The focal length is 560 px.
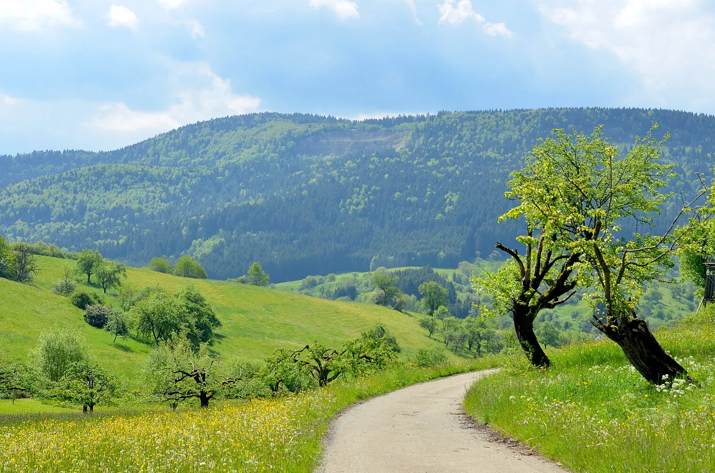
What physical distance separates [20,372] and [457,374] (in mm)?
38325

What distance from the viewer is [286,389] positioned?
43.4 metres

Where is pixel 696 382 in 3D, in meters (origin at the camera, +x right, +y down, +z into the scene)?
(8.51, 3.67, 13.78)

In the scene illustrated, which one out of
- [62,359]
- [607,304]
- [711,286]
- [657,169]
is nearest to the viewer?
[607,304]

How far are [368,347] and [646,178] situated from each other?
62.6 ft

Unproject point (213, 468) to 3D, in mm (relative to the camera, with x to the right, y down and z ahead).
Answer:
(-2576, 4165, 9947)

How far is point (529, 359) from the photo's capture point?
24583 mm

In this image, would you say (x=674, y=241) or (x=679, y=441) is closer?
(x=679, y=441)

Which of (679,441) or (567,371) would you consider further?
(567,371)

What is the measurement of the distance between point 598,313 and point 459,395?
29.7 feet

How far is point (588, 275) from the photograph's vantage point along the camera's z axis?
17723 millimetres

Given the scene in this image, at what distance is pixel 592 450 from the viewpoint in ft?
35.2

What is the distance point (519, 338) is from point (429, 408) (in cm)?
758

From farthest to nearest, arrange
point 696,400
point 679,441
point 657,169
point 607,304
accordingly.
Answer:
1. point 657,169
2. point 607,304
3. point 696,400
4. point 679,441

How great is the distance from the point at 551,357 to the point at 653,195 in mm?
9697

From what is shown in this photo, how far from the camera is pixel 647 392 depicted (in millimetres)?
13869

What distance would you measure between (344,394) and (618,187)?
14515mm

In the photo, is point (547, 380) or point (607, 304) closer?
point (607, 304)

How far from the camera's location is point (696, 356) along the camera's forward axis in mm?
18264

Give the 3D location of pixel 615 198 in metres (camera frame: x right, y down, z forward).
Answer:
(11.84, -1.74, 25.67)

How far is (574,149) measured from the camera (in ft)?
91.2

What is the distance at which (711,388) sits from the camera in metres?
13.2

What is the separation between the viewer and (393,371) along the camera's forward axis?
102 ft
